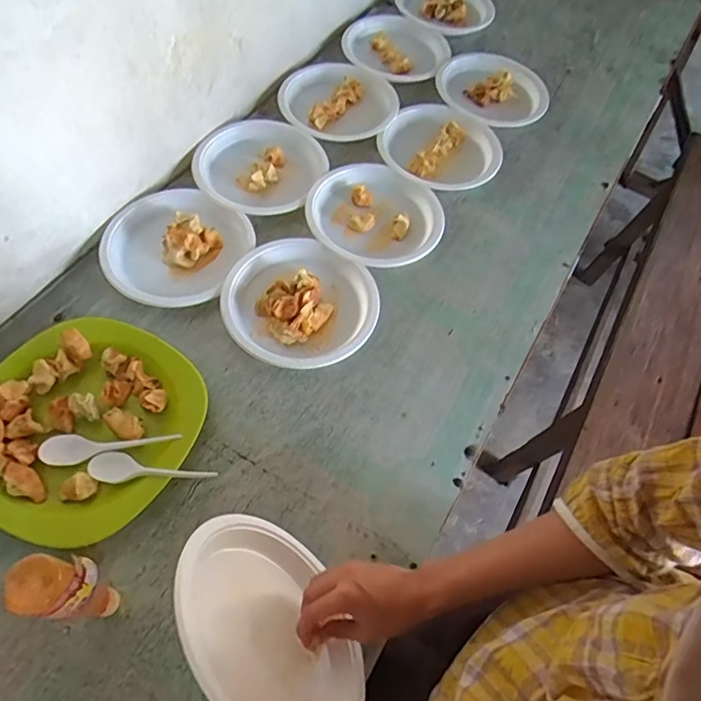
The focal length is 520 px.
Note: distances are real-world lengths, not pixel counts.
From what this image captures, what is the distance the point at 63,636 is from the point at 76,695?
53 mm

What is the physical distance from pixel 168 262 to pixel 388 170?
37.5cm

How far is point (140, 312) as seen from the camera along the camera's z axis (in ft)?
2.26

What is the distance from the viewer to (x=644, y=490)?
1.242 feet

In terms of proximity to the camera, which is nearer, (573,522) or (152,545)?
(573,522)

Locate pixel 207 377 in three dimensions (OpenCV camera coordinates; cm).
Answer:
(-17.9, 3.4, 64.9)

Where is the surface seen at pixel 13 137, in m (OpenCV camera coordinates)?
(-0.362, -0.229, 0.556)

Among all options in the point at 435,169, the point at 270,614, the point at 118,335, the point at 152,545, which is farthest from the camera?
the point at 435,169

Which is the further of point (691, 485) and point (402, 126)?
point (402, 126)

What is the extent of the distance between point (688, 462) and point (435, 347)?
14.44 inches

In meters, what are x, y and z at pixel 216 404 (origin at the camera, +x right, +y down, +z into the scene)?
(-0.162, 0.066, 0.627)

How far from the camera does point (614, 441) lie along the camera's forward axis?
90.7 centimetres

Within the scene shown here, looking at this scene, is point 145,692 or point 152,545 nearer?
point 145,692

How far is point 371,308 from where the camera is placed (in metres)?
0.69

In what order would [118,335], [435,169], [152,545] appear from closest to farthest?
1. [152,545]
2. [118,335]
3. [435,169]

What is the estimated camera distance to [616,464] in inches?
16.33

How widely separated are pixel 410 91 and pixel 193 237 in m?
0.54

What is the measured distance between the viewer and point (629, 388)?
97.3 cm

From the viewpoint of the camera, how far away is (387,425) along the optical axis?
0.63 metres

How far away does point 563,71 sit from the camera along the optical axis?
105.3 cm

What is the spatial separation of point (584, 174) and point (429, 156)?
0.941 ft

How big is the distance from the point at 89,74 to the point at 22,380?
14.36 inches

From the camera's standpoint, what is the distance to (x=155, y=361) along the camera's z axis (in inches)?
24.97
